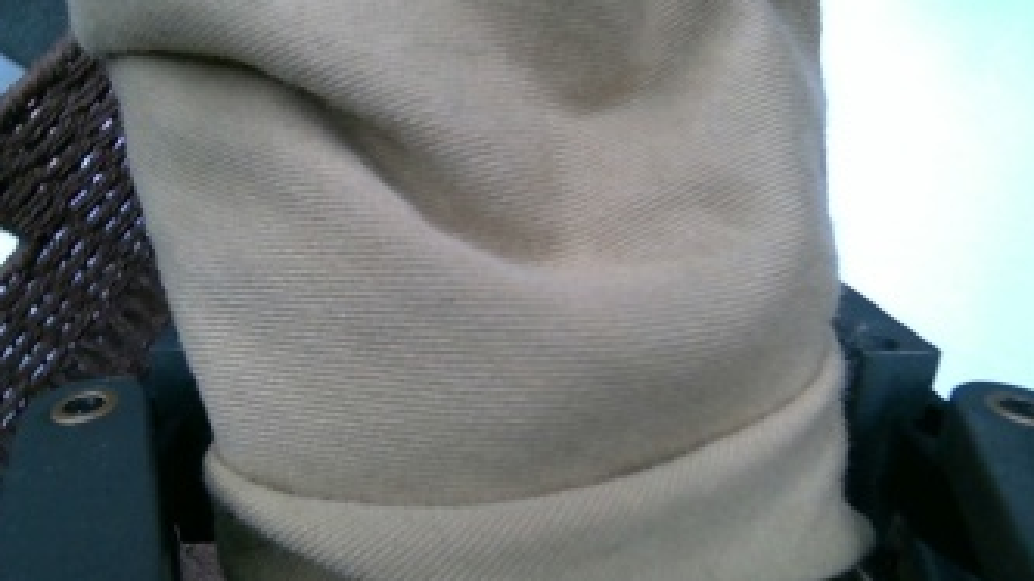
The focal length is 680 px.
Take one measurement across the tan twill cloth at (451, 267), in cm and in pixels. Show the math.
True size ≈ 6.8 cm
Edges: (163, 267), (836, 267)
Size in pixels = 836 - 163 = 673 px
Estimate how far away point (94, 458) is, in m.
0.066
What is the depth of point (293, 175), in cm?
6.2
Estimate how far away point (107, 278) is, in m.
0.320
